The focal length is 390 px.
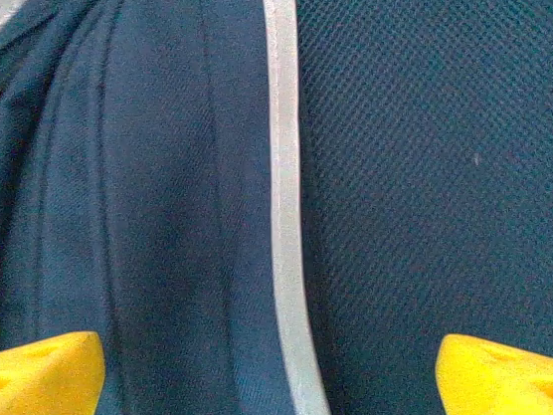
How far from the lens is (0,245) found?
0.409ft

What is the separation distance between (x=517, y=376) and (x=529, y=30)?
0.278 feet

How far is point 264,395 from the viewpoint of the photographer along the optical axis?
10.1 centimetres

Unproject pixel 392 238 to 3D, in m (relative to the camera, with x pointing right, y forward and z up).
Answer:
(0.030, 0.102, -0.008)

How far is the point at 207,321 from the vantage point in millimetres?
110

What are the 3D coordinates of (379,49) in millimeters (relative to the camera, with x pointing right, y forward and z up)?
(28, 104, 43)

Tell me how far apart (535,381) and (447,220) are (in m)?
0.042

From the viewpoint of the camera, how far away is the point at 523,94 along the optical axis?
0.331 ft

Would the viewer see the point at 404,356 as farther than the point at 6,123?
No

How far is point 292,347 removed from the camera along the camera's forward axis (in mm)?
94

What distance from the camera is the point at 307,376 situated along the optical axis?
0.095m

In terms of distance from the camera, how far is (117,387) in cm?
10.3

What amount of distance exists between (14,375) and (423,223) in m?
0.095

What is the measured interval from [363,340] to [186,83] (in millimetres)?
86

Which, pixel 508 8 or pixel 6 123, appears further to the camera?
pixel 6 123

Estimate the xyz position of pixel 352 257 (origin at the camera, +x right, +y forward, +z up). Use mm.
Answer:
(20, 102, -13)

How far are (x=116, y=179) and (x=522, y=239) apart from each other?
10.8 centimetres

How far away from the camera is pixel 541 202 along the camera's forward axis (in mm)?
100

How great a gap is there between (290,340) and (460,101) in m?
0.076

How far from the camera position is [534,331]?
3.93 inches
